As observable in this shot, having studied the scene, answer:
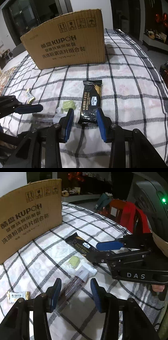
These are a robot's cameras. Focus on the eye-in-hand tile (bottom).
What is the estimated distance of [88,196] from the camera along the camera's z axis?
2281mm

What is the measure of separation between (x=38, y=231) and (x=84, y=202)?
2994mm

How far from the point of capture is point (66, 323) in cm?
9.3

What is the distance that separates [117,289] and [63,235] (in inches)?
7.36

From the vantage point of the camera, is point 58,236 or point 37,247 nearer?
point 37,247

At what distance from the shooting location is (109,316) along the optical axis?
46mm

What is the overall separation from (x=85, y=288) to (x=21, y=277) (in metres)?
0.134

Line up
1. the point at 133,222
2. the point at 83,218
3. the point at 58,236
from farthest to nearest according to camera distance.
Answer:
the point at 133,222 > the point at 83,218 > the point at 58,236

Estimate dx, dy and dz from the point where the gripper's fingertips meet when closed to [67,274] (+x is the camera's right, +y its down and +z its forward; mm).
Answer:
(-17, -6, 18)

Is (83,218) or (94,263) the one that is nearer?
(94,263)

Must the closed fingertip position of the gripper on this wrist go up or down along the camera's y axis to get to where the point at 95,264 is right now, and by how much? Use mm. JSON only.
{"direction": "up", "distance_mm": 23}

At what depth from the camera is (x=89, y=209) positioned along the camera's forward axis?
2.055m

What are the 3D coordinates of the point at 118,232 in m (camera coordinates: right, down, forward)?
(0.124, -0.084, 0.255)

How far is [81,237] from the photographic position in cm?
21.1

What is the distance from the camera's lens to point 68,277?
0.142m

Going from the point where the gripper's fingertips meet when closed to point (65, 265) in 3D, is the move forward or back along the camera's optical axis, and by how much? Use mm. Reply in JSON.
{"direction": "forward", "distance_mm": 28}

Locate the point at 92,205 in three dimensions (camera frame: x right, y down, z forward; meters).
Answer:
(0.335, -1.722, 2.323)

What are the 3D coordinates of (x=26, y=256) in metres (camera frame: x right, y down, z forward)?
(-0.136, -0.001, 0.154)

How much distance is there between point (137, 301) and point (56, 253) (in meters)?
0.215

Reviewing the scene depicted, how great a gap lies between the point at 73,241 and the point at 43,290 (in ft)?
0.413

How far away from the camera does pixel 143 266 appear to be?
6.3 centimetres

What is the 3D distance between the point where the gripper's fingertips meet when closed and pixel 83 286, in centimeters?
2.1

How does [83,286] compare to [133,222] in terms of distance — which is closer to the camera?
[83,286]

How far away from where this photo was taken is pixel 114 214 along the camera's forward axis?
476mm

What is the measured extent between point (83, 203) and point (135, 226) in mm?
2599

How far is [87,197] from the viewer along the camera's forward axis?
2264 millimetres

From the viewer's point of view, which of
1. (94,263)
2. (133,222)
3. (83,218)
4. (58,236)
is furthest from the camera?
(133,222)
